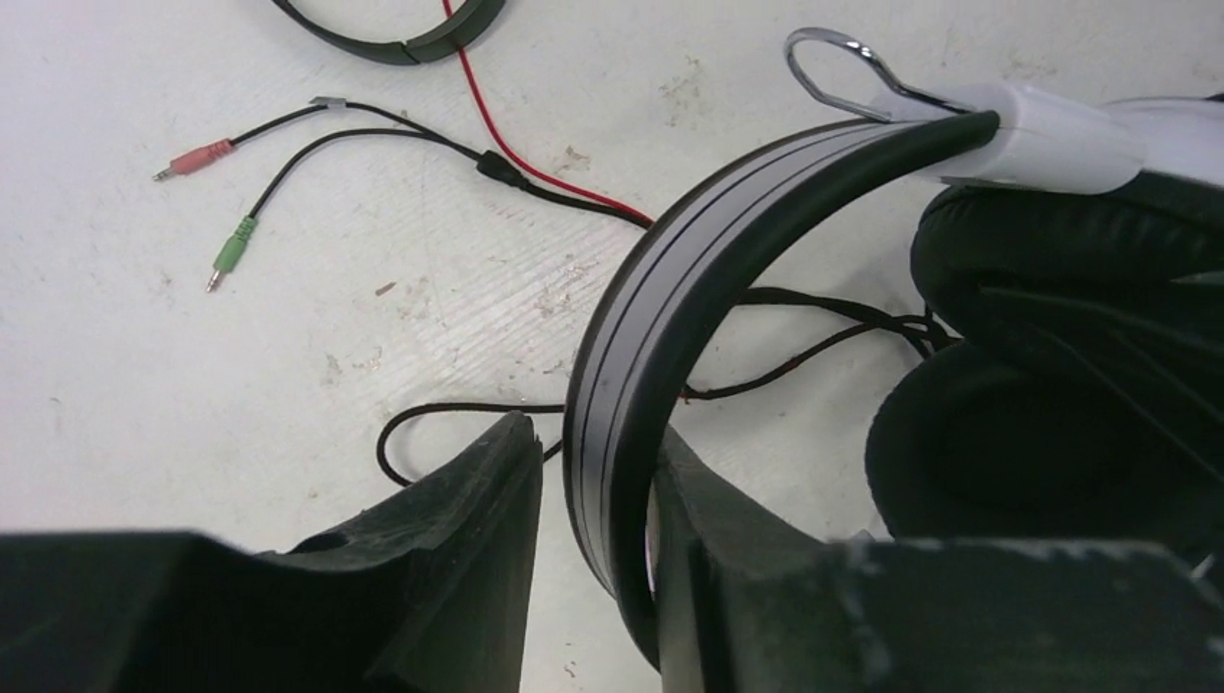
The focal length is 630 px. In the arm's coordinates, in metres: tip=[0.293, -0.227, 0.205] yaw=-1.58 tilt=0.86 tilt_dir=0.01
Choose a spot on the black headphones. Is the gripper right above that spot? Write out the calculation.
Black headphones: at (414, 51)
Where the gripper would land: (587, 425)
Offset right in the picture ≈ -0.102 m
Offset up in the picture ≈ 0.167 m
Picture right, in the arm's axes = (cos(yaw), sin(yaw)) = (cos(-1.58), sin(-1.58)) = (-0.009, -1.000)
Picture up, in the arm's axes = (-sin(yaw), cos(yaw)) = (1.000, -0.009)
Move = offset right · picture right + offset up · picture up = -0.102 · (-0.009, -1.000) + 0.167 · (1.000, -0.009) = (0.168, 0.100) m
Target = tip + move = (0.293, -0.227) + (0.168, 0.100) = (0.461, -0.127) m
Distance to move = √(0.168² + 0.100²) = 0.196 m
Lined up (within 0.02 m)? 0.196 ≥ 0.02, so no
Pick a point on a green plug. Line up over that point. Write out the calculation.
Green plug: at (235, 244)
Where the gripper would land: (587, 425)
Offset right in the picture ≈ -0.206 m
Offset up in the picture ≈ 0.070 m
Picture right, in the arm's axes = (cos(yaw), sin(yaw)) = (cos(-1.58), sin(-1.58)) = (-0.009, -1.000)
Picture up, in the arm's axes = (-sin(yaw), cos(yaw)) = (1.000, -0.009)
Move = offset right · picture right + offset up · picture up = -0.206 · (-0.009, -1.000) + 0.070 · (1.000, -0.009) = (0.072, 0.205) m
Target = tip + move = (0.293, -0.227) + (0.072, 0.205) = (0.365, -0.022) m
Distance to move = √(0.072² + 0.205²) = 0.217 m
Already lined up (within 0.02 m)? 0.217 ≥ 0.02, so no
